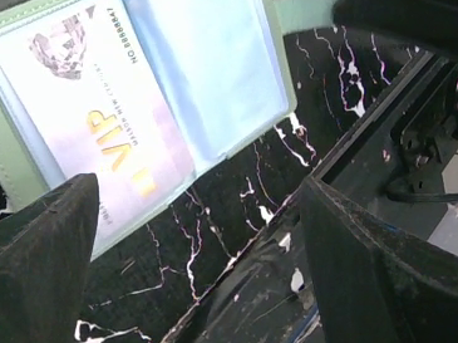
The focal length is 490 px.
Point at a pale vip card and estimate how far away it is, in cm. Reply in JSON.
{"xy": [75, 67], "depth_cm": 19.1}
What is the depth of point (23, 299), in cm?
8.8
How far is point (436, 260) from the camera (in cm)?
8.3
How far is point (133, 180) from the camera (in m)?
0.211
